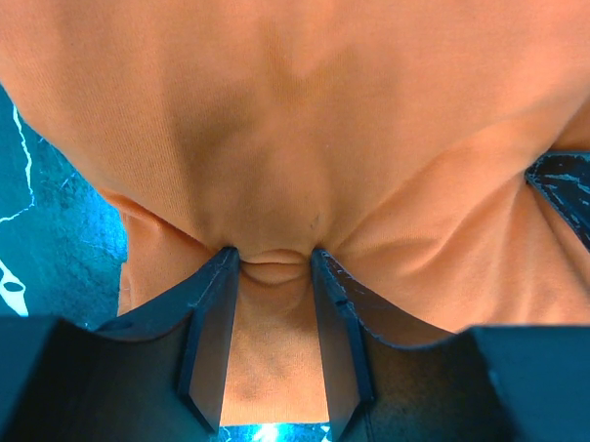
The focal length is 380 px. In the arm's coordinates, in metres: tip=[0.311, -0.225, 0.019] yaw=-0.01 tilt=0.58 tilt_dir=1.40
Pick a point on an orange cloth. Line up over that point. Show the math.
Orange cloth: pixel (362, 117)
Going straight down, the gripper lands at: (274, 260)
Gap right in the image ≈ 0.025 m
Gap up in the image ≈ 0.056 m
Image right, in the arm's axes = (cos(yaw), sin(yaw)) = (cos(-0.01), sin(-0.01)) = (1.000, -0.010)
Image up, in the arm's axes = (-sin(yaw), cos(yaw)) = (0.010, 1.000)
Move = gap right × image right + gap up × image up = 0.025 × (1.000, -0.010) + 0.056 × (0.010, 1.000) = (0.026, 0.056) m
Goal = tip + move = (0.311, -0.225) + (0.026, 0.056) = (0.337, -0.169) m
Length of the move = √(0.026² + 0.056²) = 0.062 m
Lined up already (within 0.02 m)? 0.062 ≥ 0.02, so no
